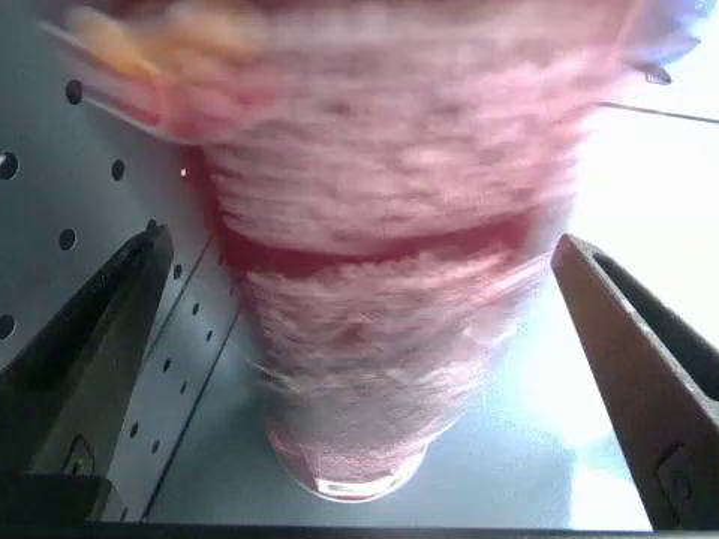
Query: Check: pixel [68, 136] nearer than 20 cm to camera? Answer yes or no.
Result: Yes.
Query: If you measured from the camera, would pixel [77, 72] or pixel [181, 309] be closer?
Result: Pixel [77, 72].
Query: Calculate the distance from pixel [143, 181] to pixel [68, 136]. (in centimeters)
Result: 3.1 cm.
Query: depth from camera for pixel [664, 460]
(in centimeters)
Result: 8.8 cm.
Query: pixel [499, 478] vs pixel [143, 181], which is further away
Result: Pixel [499, 478].
